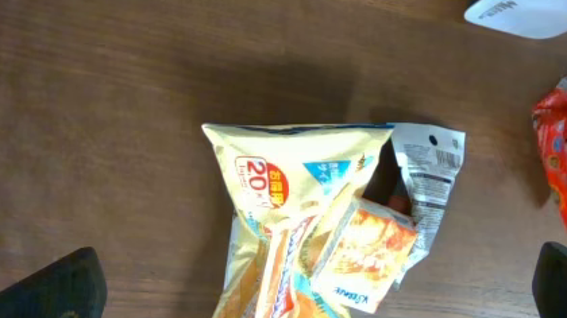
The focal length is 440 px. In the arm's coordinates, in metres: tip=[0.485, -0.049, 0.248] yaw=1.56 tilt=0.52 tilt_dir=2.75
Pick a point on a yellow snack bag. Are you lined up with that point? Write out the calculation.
Yellow snack bag: pixel (296, 169)
Where the gripper would land: (260, 176)
Error right in the image: about 0.024 m
Error up in the image: about 0.004 m
Image right, in the arm's axes = (cos(yaw), sin(yaw)) = (cos(1.56), sin(1.56)) = (0.011, 1.000)
Image up, in the arm's axes = (-sin(yaw), cos(yaw)) = (-1.000, 0.011)
Move = error right * image right + error up * image up = 0.024 * (0.011, 1.000) + 0.004 * (-1.000, 0.011) = (-0.004, 0.024) m
Target = tip + move = (0.485, -0.049) + (-0.004, 0.024) = (0.481, -0.025) m
Distance to move = sqrt((-0.004)^2 + 0.024^2) = 0.024 m
Lined up (within 0.02 m)? 0.024 >= 0.02, so no
